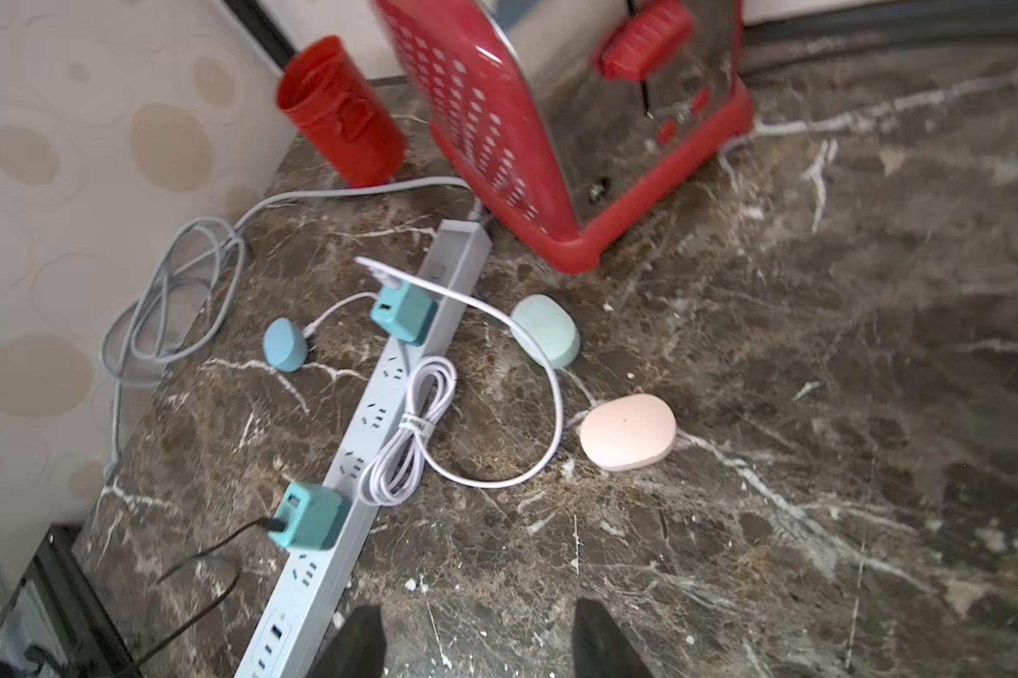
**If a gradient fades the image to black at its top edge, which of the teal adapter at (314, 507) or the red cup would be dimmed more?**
the red cup

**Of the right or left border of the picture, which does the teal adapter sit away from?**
right

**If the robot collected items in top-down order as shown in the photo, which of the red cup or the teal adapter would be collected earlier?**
the red cup

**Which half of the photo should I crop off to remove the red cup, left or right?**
left

